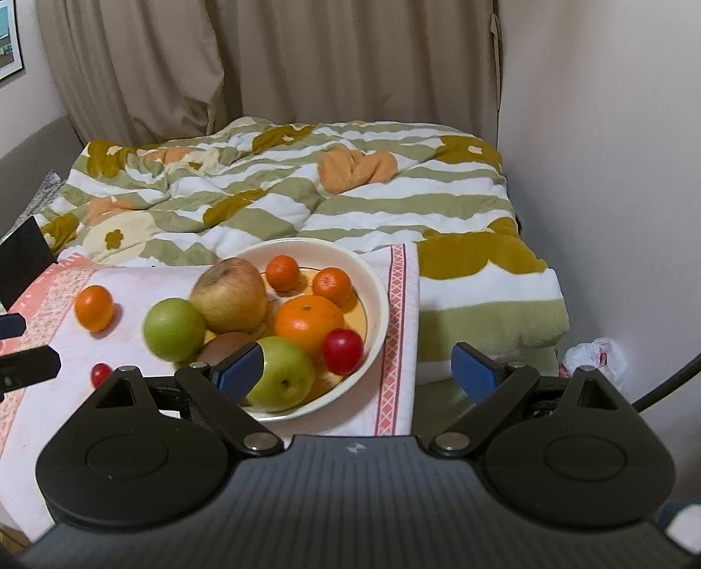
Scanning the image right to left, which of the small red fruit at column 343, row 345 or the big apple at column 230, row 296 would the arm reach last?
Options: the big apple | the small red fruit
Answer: the big apple
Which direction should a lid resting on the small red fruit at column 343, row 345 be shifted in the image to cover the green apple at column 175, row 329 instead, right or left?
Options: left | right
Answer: left
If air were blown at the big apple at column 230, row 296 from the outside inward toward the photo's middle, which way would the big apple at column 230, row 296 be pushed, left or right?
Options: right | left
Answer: right
